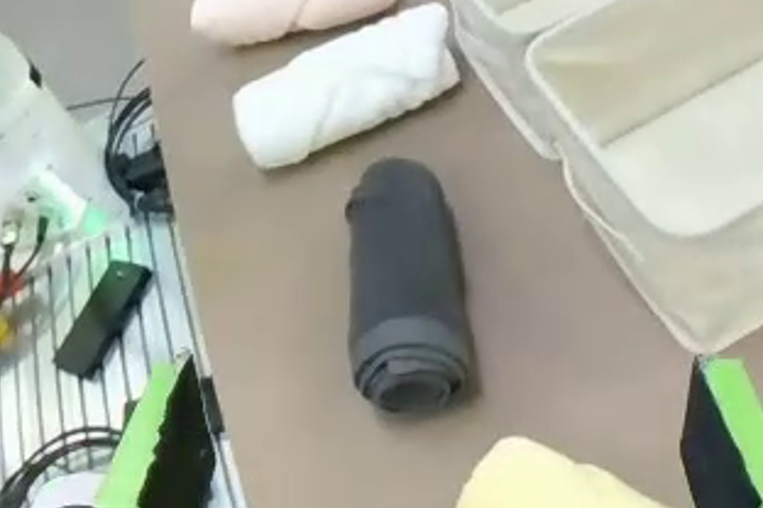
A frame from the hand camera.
### To drag the white roll @ column 368, row 76 across to the dark grey roll @ column 412, row 340, does it go up or down in the image?
Down

### Is the dark grey roll @ column 412, row 340 less than 10 cm wide? (Y/N)
Y

### Is the width of the white roll @ column 368, row 76 shorter than 20 cm? (Y/N)
Y

